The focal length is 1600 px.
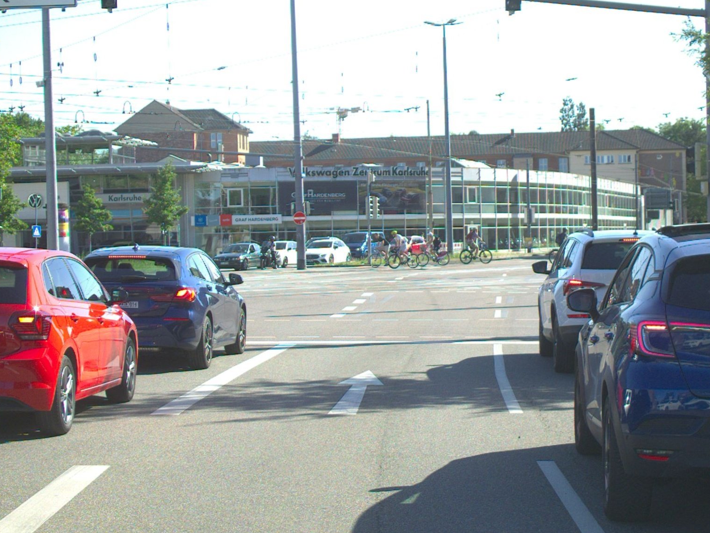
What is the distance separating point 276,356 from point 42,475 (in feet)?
35.2

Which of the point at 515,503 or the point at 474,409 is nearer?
the point at 515,503

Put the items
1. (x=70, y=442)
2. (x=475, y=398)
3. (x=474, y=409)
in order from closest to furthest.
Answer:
1. (x=70, y=442)
2. (x=474, y=409)
3. (x=475, y=398)

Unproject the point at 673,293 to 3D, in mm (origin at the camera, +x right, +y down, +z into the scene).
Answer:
(1625, 136, 8183)

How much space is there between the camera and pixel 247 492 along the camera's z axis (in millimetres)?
9605

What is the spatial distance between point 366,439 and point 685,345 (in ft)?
15.2

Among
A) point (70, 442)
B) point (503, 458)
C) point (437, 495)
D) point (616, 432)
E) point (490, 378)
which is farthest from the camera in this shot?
point (490, 378)

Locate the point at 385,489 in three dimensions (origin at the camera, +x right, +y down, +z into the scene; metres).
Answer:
(0.19, 1.37, 9.86)

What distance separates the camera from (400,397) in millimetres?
15469

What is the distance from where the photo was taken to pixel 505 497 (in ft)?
31.3

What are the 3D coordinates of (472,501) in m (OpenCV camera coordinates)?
(0.69, 1.37, 9.36)

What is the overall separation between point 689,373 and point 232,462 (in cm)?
394

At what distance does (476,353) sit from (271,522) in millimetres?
13339

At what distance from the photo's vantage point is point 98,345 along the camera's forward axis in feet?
42.2

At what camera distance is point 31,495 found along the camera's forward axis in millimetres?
9479

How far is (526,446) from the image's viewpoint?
11762 mm

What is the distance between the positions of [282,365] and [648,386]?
1150 cm

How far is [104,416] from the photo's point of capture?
13878 mm

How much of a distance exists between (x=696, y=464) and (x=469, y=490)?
2.13 m

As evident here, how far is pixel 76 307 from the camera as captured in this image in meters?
12.5

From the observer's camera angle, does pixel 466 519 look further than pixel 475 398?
No

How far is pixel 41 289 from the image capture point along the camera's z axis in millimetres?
12023

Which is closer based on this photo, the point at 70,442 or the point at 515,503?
the point at 515,503
